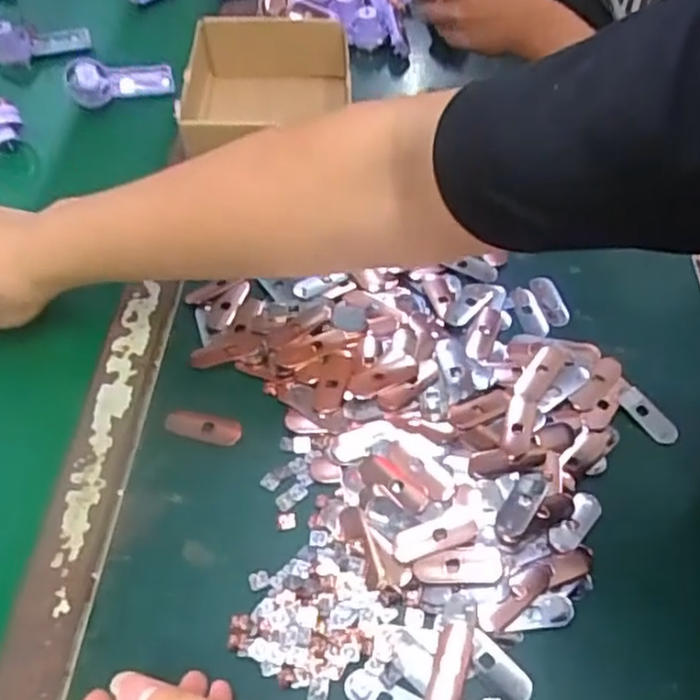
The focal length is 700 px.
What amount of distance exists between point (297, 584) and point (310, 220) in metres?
0.204

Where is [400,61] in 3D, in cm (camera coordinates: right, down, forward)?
(5.5, -28.6, 74.9)

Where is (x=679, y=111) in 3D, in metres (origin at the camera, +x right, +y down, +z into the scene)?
(0.128, -0.092, 0.271)

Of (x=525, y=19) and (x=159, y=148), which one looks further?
(x=159, y=148)

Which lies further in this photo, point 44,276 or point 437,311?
point 437,311

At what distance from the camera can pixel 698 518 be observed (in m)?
0.391

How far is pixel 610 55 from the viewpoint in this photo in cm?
29.3

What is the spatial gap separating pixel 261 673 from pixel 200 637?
0.132ft

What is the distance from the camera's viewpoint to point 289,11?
0.764 metres

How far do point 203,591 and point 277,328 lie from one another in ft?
0.627

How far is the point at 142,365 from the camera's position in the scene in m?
0.504

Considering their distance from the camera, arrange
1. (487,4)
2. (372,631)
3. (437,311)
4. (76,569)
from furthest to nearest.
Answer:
1. (487,4)
2. (437,311)
3. (76,569)
4. (372,631)

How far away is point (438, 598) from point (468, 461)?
8.9 cm

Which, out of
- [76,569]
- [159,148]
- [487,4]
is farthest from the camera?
[159,148]

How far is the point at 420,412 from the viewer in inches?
17.77

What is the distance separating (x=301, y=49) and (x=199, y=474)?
0.434 metres

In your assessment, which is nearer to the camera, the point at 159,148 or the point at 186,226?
the point at 186,226

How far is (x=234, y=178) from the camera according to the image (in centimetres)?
39.7

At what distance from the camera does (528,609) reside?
369mm

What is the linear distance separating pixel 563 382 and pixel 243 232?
8.99 inches

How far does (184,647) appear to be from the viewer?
1.228ft

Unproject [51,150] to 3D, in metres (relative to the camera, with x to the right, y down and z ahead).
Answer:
(-0.256, -0.169, 0.682)

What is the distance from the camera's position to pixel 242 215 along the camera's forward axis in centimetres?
41.6
